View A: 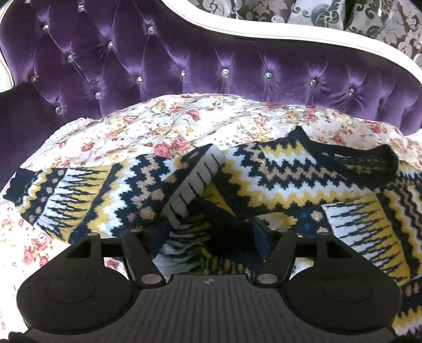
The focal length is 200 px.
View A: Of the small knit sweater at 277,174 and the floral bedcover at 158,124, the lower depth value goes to the small knit sweater.
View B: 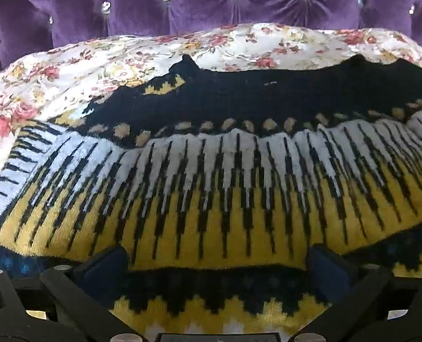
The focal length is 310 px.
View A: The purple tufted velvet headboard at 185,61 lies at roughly thirty-five centimetres from the camera.
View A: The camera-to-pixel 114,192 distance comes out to seventeen centimetres.
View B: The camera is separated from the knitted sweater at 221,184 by sixteen centimetres.
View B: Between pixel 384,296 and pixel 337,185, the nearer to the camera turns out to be pixel 384,296.
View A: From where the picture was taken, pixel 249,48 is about thirty-three centimetres away.
